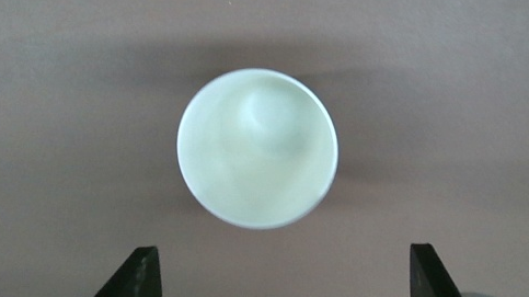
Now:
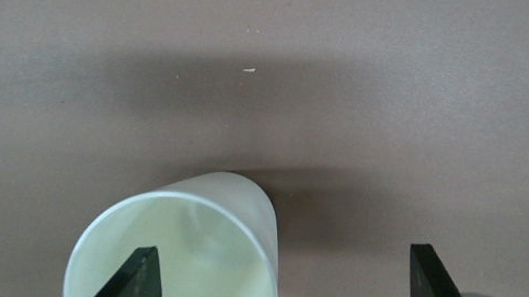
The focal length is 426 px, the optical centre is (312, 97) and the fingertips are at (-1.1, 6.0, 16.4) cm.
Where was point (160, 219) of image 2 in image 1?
[229, 112]
